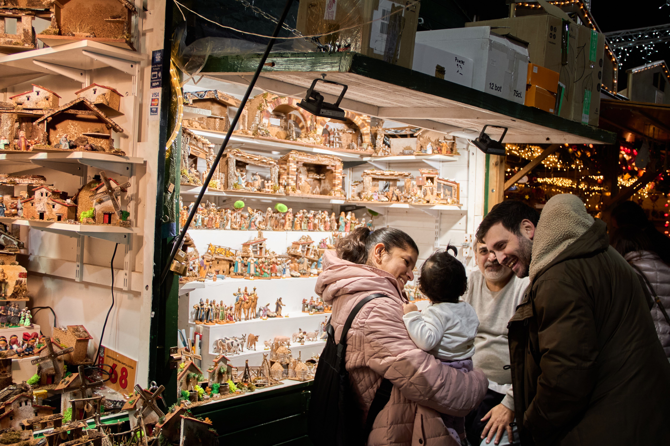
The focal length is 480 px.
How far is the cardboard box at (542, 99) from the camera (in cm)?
329.1
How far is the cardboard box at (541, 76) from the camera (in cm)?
331.1
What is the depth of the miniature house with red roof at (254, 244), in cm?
423.8
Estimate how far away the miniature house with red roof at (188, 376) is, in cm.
287.1
